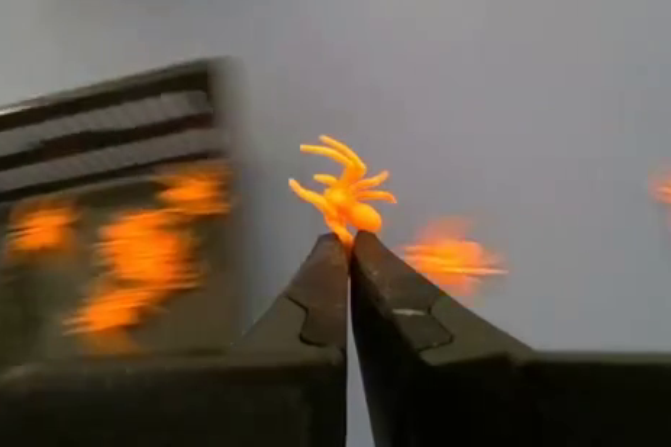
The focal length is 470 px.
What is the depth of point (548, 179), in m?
0.187
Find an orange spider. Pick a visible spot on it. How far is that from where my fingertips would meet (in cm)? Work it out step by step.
Where the fingertips would meet: at (344, 263), depth ≈ 10.9 cm
Orange spider: at (447, 257), depth ≈ 18.3 cm
Ahead = object depth - fingertip depth = 18.3 - 10.9 = 7.4 cm
Right of the fingertips ≈ 4.7 cm
Down from the fingertips ≈ 1.0 cm
Distance = sqrt(ahead^2 + right^2 + down^2) = sqrt(7.4^2 + 4.7^2 + 1.0^2) = 8.8 cm
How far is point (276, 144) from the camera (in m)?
0.217
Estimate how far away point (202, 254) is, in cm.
19.8
